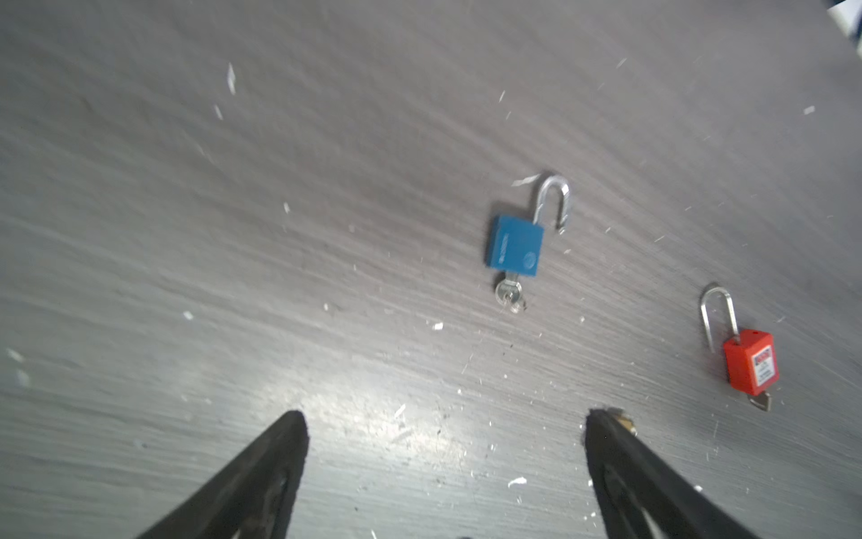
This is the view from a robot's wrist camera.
### If a sheet slid horizontally across the camera's lens and covered the shackle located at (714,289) before the blue padlock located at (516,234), which side did it come in from, left or right?
Right

### To find the shackle in the image after spotting the blue padlock, should I look left or right?
Right

### Say the red lock is blown rightward. Does it drift toward the edge or the middle of the image?
The edge

### Which way should the gripper move sideways to bump into the red lock, left or right, from the camera's view?
Right

